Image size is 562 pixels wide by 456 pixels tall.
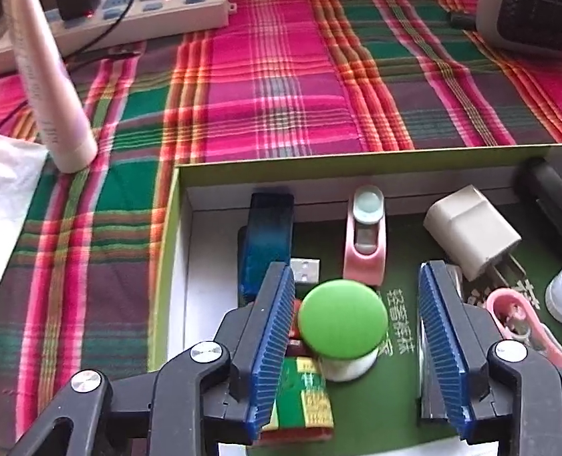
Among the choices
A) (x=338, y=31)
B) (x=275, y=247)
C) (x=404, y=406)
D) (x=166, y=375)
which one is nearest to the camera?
(x=166, y=375)

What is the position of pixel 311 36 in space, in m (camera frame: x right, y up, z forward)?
(0.023, 0.166, 0.331)

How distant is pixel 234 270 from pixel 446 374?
13.1 centimetres

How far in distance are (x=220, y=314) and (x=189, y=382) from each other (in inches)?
4.37

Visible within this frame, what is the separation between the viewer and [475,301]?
18.2 cm

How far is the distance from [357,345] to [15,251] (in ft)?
0.657

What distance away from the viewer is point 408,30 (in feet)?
1.105

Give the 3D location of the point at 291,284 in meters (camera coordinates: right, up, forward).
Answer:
(0.003, -0.017, 0.121)

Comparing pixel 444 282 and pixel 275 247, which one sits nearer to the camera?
pixel 444 282

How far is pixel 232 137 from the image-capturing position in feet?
0.843

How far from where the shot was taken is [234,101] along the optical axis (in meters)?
0.272

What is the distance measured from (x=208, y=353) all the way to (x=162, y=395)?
1.5cm

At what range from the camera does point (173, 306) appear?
0.173 meters

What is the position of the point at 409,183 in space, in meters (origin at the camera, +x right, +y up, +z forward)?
(0.067, 0.022, 0.206)

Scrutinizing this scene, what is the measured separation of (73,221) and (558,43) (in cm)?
41.4

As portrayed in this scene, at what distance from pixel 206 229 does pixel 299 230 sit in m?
0.048

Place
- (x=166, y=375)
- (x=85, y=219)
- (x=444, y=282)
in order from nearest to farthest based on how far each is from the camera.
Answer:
(x=166, y=375)
(x=444, y=282)
(x=85, y=219)

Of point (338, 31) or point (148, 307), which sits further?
point (338, 31)

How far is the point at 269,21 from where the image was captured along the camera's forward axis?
35.0 cm

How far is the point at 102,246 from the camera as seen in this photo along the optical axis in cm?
21.2

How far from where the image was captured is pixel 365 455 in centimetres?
14.7

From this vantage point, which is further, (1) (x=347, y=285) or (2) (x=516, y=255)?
(2) (x=516, y=255)

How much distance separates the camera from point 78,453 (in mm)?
59
